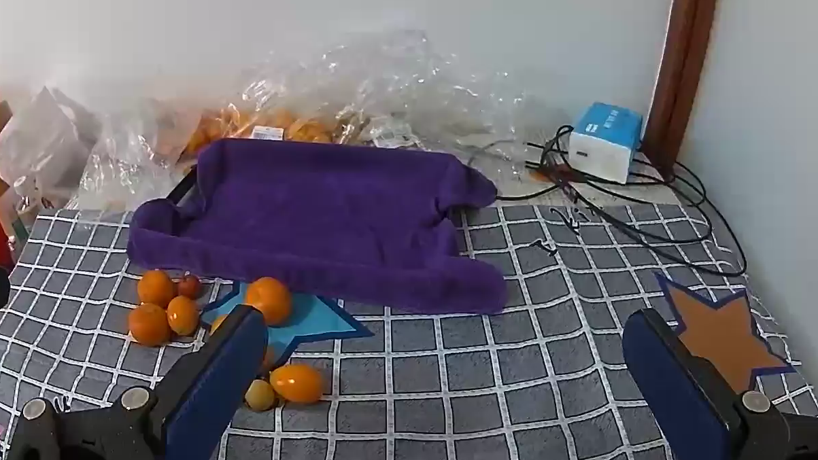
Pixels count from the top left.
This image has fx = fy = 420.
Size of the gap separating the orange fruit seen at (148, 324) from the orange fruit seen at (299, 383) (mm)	116 mm
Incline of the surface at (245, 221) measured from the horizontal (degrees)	1 deg
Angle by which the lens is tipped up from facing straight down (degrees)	49 deg
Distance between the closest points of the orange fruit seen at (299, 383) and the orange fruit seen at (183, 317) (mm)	99 mm
